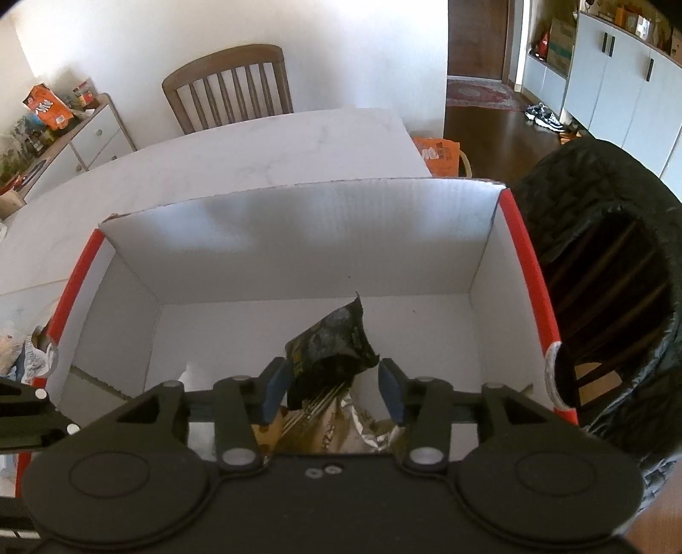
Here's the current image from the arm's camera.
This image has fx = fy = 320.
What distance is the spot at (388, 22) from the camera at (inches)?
Close to 29.5 in.
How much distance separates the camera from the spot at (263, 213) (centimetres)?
It's about 18.2 cm away.
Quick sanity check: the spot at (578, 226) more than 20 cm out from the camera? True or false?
True.
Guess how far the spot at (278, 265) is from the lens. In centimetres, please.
It's roughly 22.2 cm from the lens.
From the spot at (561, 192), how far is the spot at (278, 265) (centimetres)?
45.0 cm or so.
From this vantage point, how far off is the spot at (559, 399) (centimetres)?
About 9.7 cm from the camera.
